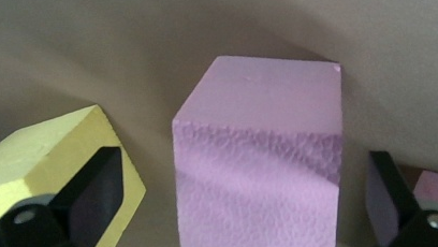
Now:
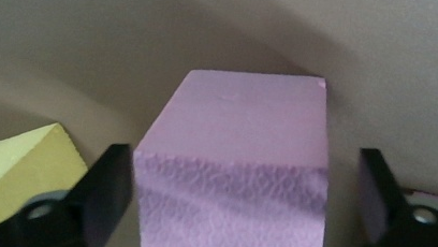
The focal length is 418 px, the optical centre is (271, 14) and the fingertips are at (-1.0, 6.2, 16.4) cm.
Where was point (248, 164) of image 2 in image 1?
[272, 131]
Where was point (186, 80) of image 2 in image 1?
[214, 64]
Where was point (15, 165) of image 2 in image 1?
[62, 140]
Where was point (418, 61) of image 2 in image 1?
[425, 48]
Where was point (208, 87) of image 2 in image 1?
[234, 70]
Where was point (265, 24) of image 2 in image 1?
[285, 14]
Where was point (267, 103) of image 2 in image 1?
[287, 83]
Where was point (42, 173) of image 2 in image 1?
[85, 148]
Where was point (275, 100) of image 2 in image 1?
[294, 80]
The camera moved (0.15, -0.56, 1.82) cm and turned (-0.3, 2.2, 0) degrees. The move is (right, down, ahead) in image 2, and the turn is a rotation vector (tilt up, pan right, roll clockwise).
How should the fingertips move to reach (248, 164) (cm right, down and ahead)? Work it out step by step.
Same point in image 1: (272, 131)
Lens distortion: small
With the camera's turn undone = (272, 131) rotated by (0.3, -2.2, 0) degrees = (256, 129)
Shift in y = 129 - 164 = -35 px
Pixels from centre = 129 - 14 = 115 px
Depth = (focal length * move down - pixels from centre * move ahead) / shift = (418 * (-0.56) - 115 * 1.82) / (-35) = (-234.08 - 209.3) / (-35) = -443.38 / (-35) = 12.7 cm
Right of the camera = (x - centre x) * depth / focal length = (248 - 271) * 12.7 / 418 = -0.7 cm
Down from the camera = (y - centre y) * depth / focal length = (164 - 14) * 12.7 / 418 = 4.6 cm
Offset = (right, down, depth) - fingertips = (-0.7, 4.6, 12.7) - (-1.0, 6.2, 16.4) = (0.3, -1.6, -3.7) cm
Between the fingers? no
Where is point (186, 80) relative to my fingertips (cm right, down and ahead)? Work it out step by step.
Same point in image 1: (214, 64)
Lens distortion: small
With the camera's turn undone = (214, 64) rotated by (0.3, -2.2, 0) degrees = (198, 62)
Shift in y = 62 - 80 = -18 px
Pixels from centre = 62 - 14 = 48 px
Depth = (focal length * move down - pixels from centre * move ahead) / shift = (418 * (-0.56) - 48 * 1.82) / (-18) = (-234.08 - 87.36) / (-18) = -321.44 / (-18) = 17.9 cm
Right of the camera = (x - centre x) * depth / focal length = (186 - 271) * 17.9 / 418 = -3.6 cm
Down from the camera = (y - centre y) * depth / focal length = (80 - 14) * 17.9 / 418 = 2.8 cm
Offset = (right, down, depth) - fingertips = (-3.6, 2.8, 17.9) - (-1.0, 6.2, 16.4) = (-2.6, -3.4, 1.5) cm
Between the fingers? no
